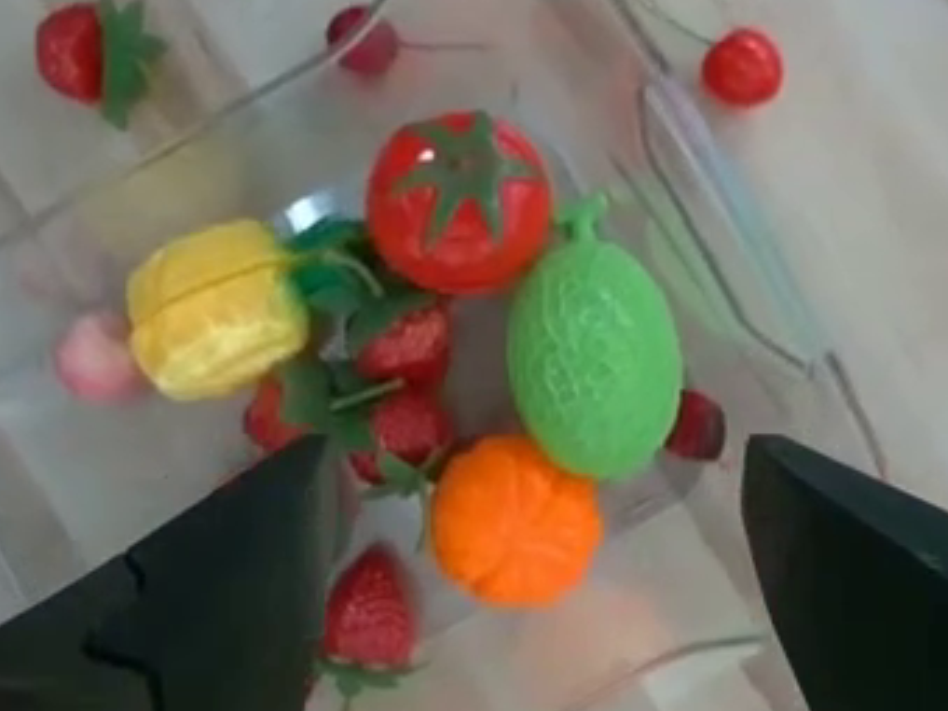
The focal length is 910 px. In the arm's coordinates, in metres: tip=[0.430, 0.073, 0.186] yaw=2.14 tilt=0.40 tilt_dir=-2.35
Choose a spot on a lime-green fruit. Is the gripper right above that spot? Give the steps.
Lime-green fruit: pixel (594, 359)
Going straight down, the gripper lands at: (561, 400)
Gap right in the picture ≈ 0.010 m
Gap up in the picture ≈ 0.012 m
Picture right, in the arm's axes = (cos(yaw), sin(yaw)) = (cos(2.14), sin(2.14)) = (-0.539, 0.842)
Picture up, in the arm's axes = (-sin(yaw), cos(yaw)) = (-0.842, -0.539)
Move = gap right · picture right + gap up · picture up = 0.010 · (-0.539, 0.842) + 0.012 · (-0.842, -0.539) = (-0.015, 0.002) m
Target = tip + move = (0.430, 0.073) + (-0.015, 0.002) = (0.415, 0.075) m
Distance to move = √((-0.015)² + 0.002²) = 0.015 m
Lined up (within 0.02 m)? 0.015 < 0.02, so yes
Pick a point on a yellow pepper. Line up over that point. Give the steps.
Yellow pepper: pixel (222, 306)
Going straight down, the gripper lands at: (561, 400)
Gap right in the picture ≈ -0.096 m
Gap up in the picture ≈ 0.026 m
Picture right, in the arm's axes = (cos(yaw), sin(yaw)) = (cos(2.14), sin(2.14)) = (-0.539, 0.842)
Picture up, in the arm's axes = (-sin(yaw), cos(yaw)) = (-0.842, -0.539)
Move = gap right · picture right + gap up · picture up = -0.096 · (-0.539, 0.842) + 0.026 · (-0.842, -0.539) = (0.030, -0.095) m
Target = tip + move = (0.430, 0.073) + (0.030, -0.095) = (0.460, -0.022) m
Distance to move = √(0.030² + (-0.095)²) = 0.100 m
Lined up before the move (within 0.02 m)? 0.100 ≥ 0.02, so no
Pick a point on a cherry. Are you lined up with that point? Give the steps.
Cherry: pixel (739, 65)
Going straight down, the gripper lands at: (561, 400)
Gap right in the picture ≈ 0.055 m
Gap up in the picture ≈ 0.101 m
Picture right, in the arm's axes = (cos(yaw), sin(yaw)) = (cos(2.14), sin(2.14)) = (-0.539, 0.842)
Picture up, in the arm's axes = (-sin(yaw), cos(yaw)) = (-0.842, -0.539)
Move = gap right · picture right + gap up · picture up = 0.055 · (-0.539, 0.842) + 0.101 · (-0.842, -0.539) = (-0.115, -0.008) m
Target = tip + move = (0.430, 0.073) + (-0.115, -0.008) = (0.315, 0.065) m
Distance to move = √((-0.115)² + (-0.008)²) = 0.115 m
Lined up (within 0.02 m)? 0.115 ≥ 0.02, so no
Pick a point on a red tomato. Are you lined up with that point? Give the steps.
Red tomato: pixel (457, 202)
Going straight down, the gripper lands at: (561, 400)
Gap right in the picture ≈ -0.028 m
Gap up in the picture ≈ 0.054 m
Picture right, in the arm's axes = (cos(yaw), sin(yaw)) = (cos(2.14), sin(2.14)) = (-0.539, 0.842)
Picture up, in the arm's axes = (-sin(yaw), cos(yaw)) = (-0.842, -0.539)
Move = gap right · picture right + gap up · picture up = -0.028 · (-0.539, 0.842) + 0.054 · (-0.842, -0.539) = (-0.030, -0.053) m
Target = tip + move = (0.430, 0.073) + (-0.030, -0.053) = (0.400, 0.020) m
Distance to move = √((-0.030)² + (-0.053)²) = 0.061 m
Lined up (within 0.02 m)? 0.061 ≥ 0.02, so no
